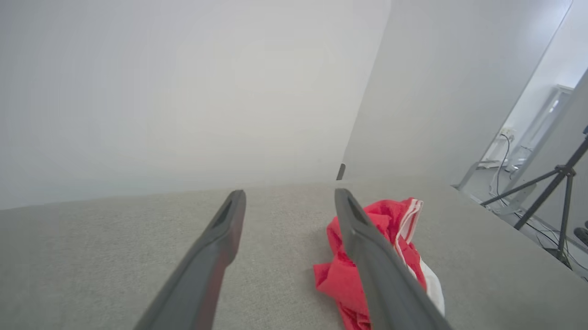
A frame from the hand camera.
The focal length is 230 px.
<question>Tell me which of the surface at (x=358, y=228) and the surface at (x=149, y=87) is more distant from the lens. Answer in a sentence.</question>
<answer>I think the surface at (x=149, y=87).</answer>
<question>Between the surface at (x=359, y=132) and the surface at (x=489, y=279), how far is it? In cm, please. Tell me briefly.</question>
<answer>About 59.9 centimeters.</answer>
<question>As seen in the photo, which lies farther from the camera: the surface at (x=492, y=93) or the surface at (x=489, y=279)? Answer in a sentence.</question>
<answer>That would be the surface at (x=492, y=93).</answer>
